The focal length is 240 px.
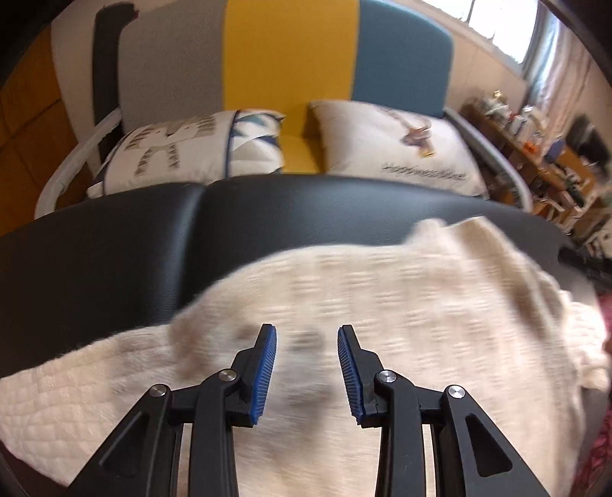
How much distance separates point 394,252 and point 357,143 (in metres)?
0.423

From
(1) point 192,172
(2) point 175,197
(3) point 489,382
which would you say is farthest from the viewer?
(1) point 192,172

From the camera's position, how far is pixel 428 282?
174 mm

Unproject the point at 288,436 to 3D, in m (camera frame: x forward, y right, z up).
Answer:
(0.111, -0.010, -0.098)

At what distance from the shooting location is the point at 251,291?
0.151 m

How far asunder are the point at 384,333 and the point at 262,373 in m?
0.094

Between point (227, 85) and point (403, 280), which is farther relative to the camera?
point (227, 85)

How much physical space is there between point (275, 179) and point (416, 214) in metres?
0.166

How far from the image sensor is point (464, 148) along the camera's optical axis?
0.542m

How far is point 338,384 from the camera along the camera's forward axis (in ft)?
0.426

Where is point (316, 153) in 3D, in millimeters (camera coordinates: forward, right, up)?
(603, 31, 319)

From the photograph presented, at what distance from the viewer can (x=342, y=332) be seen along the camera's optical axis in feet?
0.367

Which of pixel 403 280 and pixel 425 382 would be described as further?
pixel 403 280

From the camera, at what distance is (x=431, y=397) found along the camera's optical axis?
0.067m

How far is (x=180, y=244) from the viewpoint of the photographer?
7.86 inches

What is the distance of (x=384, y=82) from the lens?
52.7 centimetres

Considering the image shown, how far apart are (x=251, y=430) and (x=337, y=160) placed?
534 millimetres

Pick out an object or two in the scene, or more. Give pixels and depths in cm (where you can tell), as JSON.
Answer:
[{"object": "cluttered wooden shelf", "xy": [542, 152]}, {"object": "cream knitted sweater", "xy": [402, 306], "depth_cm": 16.0}]
